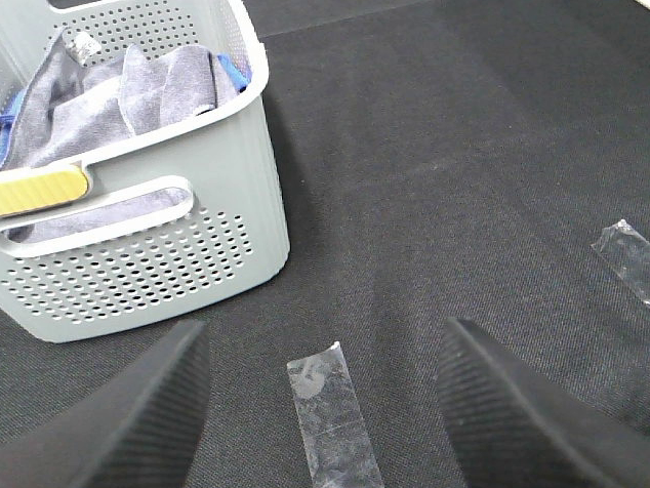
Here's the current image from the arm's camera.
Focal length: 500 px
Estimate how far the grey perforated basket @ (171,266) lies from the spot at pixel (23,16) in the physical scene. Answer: roughly 37.0 centimeters
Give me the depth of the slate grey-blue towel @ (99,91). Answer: The slate grey-blue towel @ (99,91) sits about 48.6 centimeters away.
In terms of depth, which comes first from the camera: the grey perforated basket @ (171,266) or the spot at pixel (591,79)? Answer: The nearer one is the grey perforated basket @ (171,266).
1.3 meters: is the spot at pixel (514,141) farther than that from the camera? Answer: Nope.
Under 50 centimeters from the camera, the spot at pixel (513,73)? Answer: Nope.
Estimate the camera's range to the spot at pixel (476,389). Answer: Roughly 9.9 centimeters.
